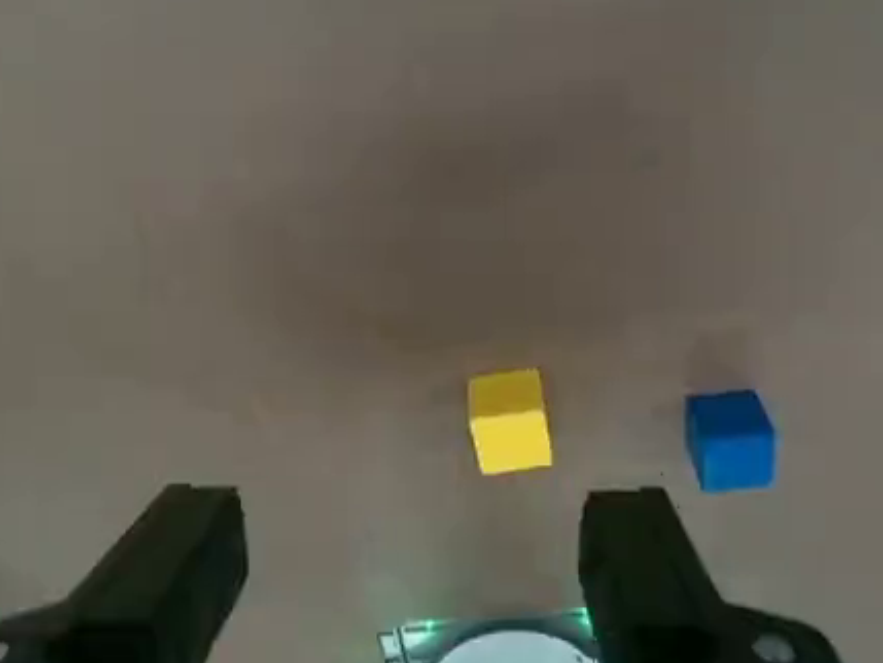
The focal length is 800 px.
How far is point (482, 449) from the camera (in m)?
0.532
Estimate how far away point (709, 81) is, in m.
0.464
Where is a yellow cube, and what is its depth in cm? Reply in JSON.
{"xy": [507, 404], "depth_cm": 52.9}
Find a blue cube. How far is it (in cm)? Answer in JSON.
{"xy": [731, 431], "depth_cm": 53.7}
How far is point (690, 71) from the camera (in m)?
0.461
